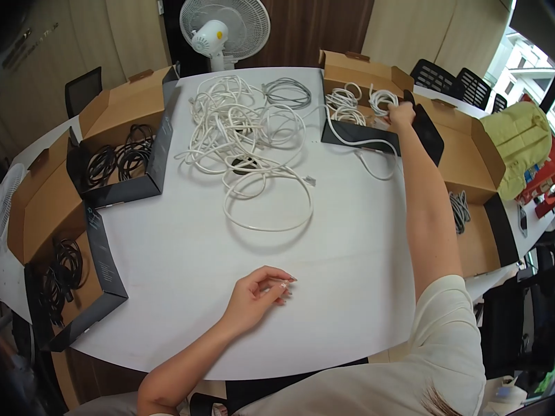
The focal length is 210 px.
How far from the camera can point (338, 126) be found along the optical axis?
0.523 metres

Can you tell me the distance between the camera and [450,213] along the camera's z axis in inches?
8.89

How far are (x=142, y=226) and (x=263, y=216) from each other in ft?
0.829

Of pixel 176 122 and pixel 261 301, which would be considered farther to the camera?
pixel 176 122

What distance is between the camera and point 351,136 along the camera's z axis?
1.691ft

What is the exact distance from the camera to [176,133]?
546mm

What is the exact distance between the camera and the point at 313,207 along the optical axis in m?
0.418

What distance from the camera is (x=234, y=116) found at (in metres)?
0.543

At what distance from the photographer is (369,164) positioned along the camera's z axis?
19.25 inches

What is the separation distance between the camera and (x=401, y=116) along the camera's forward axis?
37.4cm

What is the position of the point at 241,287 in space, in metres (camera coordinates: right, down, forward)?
(-0.053, 0.114, 0.287)

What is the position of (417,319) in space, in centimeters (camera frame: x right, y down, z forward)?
(17.0, 13.7, 19.1)

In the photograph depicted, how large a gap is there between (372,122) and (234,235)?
48.5 cm

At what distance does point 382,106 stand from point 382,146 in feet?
0.377

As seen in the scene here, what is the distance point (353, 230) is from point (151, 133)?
0.549 meters

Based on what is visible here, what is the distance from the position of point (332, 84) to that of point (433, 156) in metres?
0.381

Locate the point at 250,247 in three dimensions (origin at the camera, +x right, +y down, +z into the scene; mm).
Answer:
(-48, 71, 373)

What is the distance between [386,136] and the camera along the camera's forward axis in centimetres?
51.0

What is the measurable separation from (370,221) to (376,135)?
262 mm
